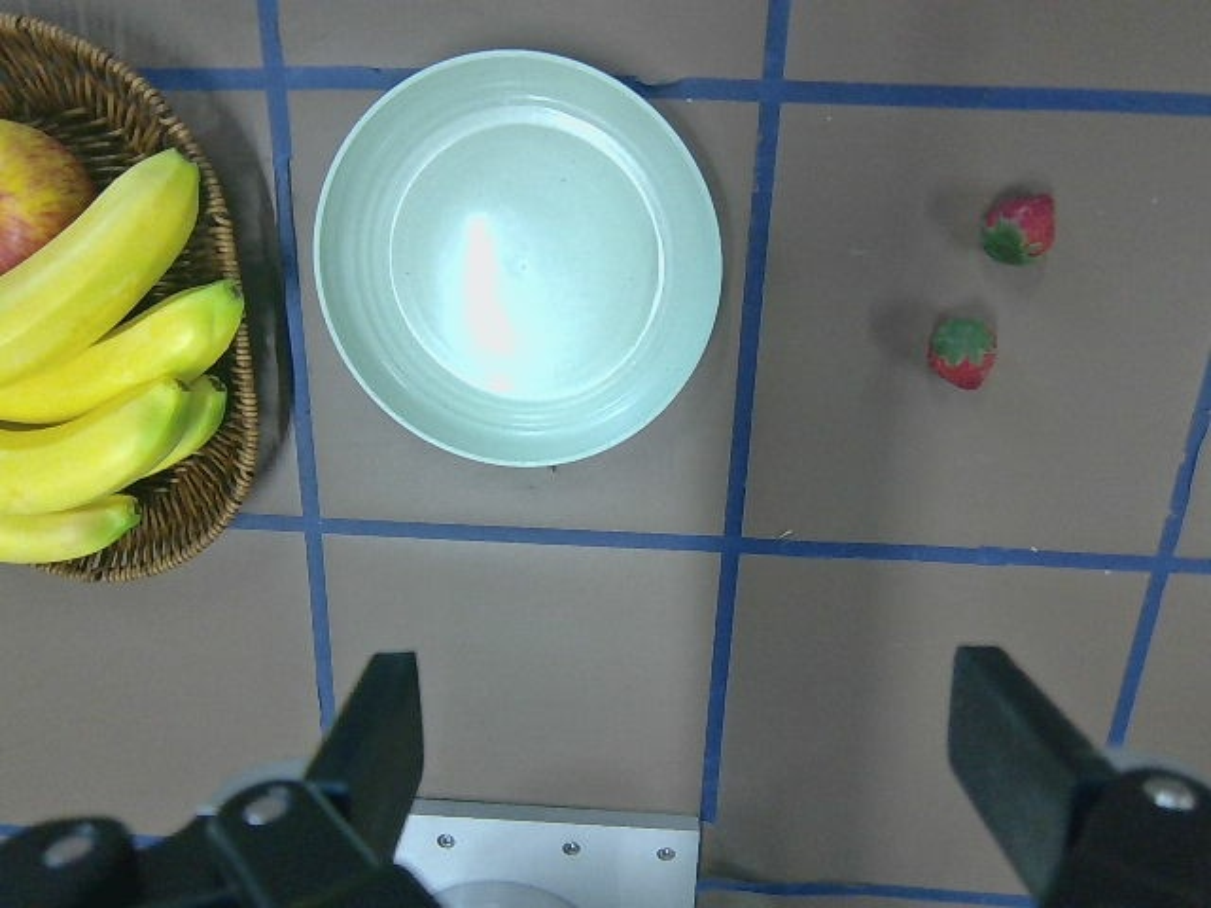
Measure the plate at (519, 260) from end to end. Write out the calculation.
Actual span ~ 19.6 cm
Edges: (517, 52), (517, 464)
Span in pixels = 464 - 52 = 412 px
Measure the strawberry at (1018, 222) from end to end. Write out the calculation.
Actual span ~ 3.1 cm
Edges: (1018, 195), (1018, 263)
Span in pixels = 263 - 195 = 68 px
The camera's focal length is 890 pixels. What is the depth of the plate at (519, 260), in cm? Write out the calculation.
Depth = focal length * actual span / span in pixels = 890 * 19.6 / 412 = 42.3 cm
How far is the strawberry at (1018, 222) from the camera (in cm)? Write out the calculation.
Depth = focal length * actual span / span in pixels = 890 * 3.1 / 68 = 40.6 cm
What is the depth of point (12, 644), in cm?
54.0
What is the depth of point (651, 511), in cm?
49.1
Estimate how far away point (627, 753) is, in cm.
54.6
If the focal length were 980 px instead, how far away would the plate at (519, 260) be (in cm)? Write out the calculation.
Depth = focal length * actual span / span in pixels = 980 * 19.6 / 412 = 46.6 cm
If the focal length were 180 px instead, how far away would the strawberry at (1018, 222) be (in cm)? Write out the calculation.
Depth = focal length * actual span / span in pixels = 180 * 3.1 / 68 = 8.2 cm
